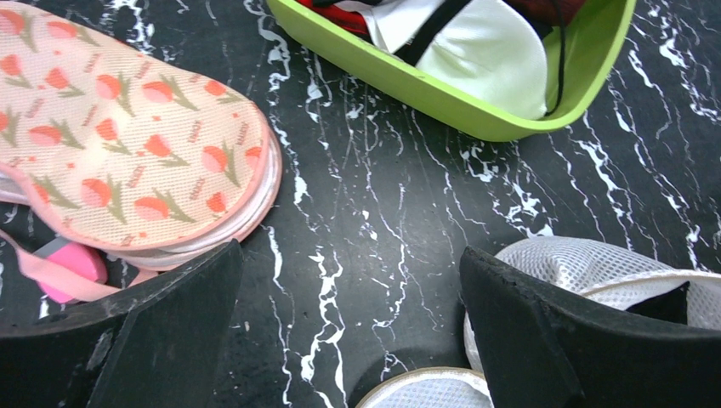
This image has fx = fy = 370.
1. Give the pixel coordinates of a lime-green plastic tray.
(400, 85)
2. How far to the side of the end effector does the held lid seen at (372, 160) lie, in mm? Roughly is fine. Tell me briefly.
I don't see any held lid in this image.
